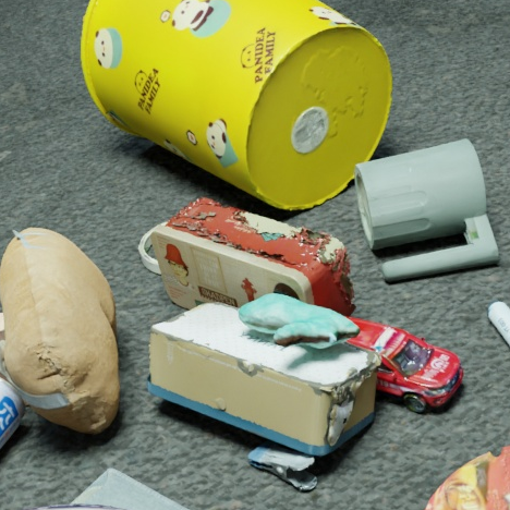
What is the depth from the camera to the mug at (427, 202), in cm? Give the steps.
Edges: (362, 225), (486, 200)
Real size across the view ~ 11.4 cm
Size in pixels = sqrt((486 - 362)**2 + (225 - 200)**2) = 126 px
Focal length ~ 1000 px
Distance from the camera = focal length * real size / size in pixels = 1000 * 11.4 / 126 = 90.5 cm
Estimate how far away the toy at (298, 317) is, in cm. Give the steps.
Edges: (243, 304), (350, 337)
Real size across the view ~ 8.1 cm
Size in pixels = sqrt((350 - 243)**2 + (337 - 304)**2) = 112 px
Distance from the camera = focal length * real size / size in pixels = 1000 * 8.1 / 112 = 72.3 cm
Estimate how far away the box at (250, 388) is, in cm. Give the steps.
Edges: (149, 341), (373, 415)
Real size across the view ~ 17.8 cm
Size in pixels = sqrt((373 - 149)**2 + (415 - 341)**2) = 236 px
Distance from the camera = focal length * real size / size in pixels = 1000 * 17.8 / 236 = 75.4 cm
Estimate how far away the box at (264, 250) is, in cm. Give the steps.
Edges: (150, 254), (349, 262)
Real size across the view ~ 16.9 cm
Size in pixels = sqrt((349 - 150)**2 + (262 - 254)**2) = 199 px
Distance from the camera = focal length * real size / size in pixels = 1000 * 16.9 / 199 = 84.9 cm
